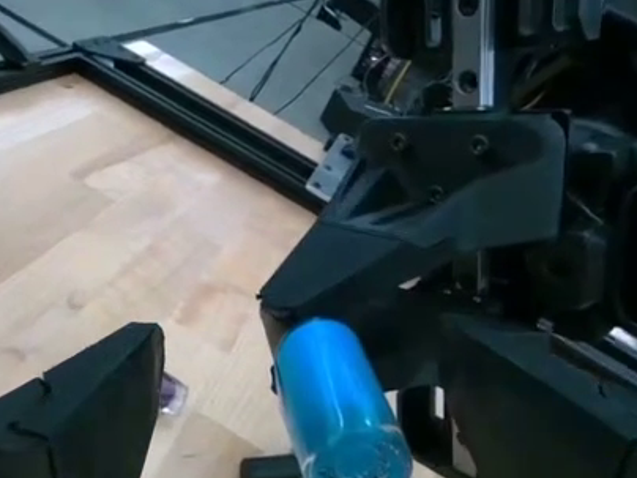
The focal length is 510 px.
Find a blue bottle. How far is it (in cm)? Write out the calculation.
Location: (341, 417)
Opposite edges: (290, 440), (385, 398)
Size in pixels = √((385 - 290)² + (440 - 398)²) = 104 px
Actual size ≈ 1.8 cm
Depth = focal length × actual size / size in pixels = 510 × 1.8 / 104 = 8.8 cm
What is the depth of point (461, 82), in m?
0.144
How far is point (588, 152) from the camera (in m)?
0.137
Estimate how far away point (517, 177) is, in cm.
12.2
